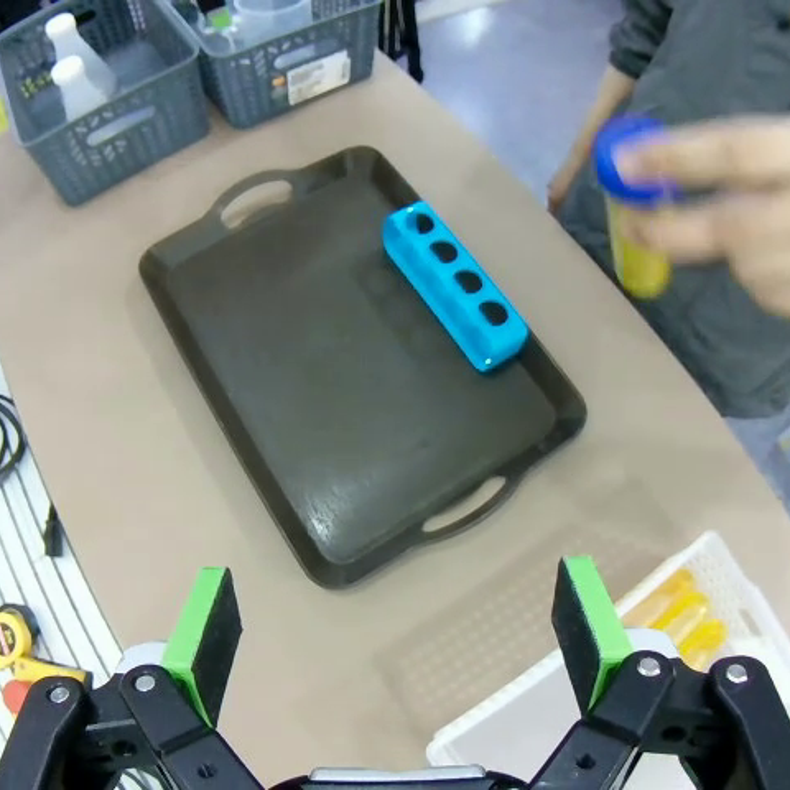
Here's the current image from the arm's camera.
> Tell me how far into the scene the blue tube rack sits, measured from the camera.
roughly 53.9 cm
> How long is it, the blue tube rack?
roughly 17.7 cm
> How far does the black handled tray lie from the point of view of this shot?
roughly 53.6 cm
